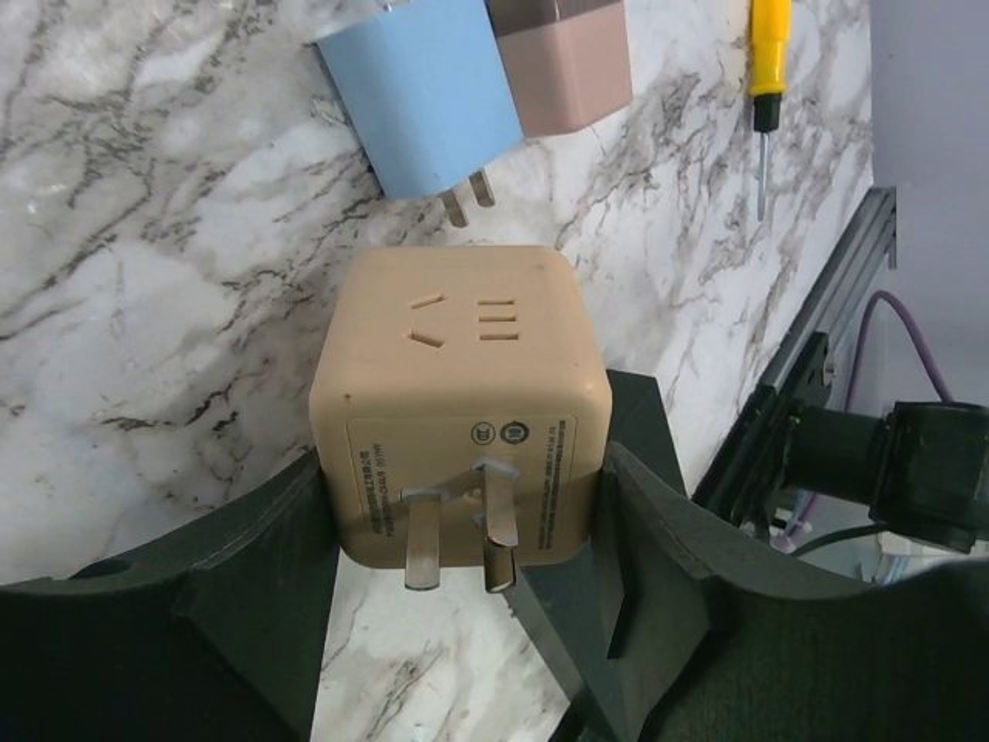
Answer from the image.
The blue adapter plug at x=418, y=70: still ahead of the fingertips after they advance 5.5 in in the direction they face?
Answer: Nope.
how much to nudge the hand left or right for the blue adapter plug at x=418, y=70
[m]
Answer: 0.012 m to the left.
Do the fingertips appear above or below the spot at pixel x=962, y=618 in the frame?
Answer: Above.
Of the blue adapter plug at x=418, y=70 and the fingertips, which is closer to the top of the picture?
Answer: The blue adapter plug at x=418, y=70.
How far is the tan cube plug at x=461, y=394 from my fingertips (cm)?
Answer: About 4.5 cm.
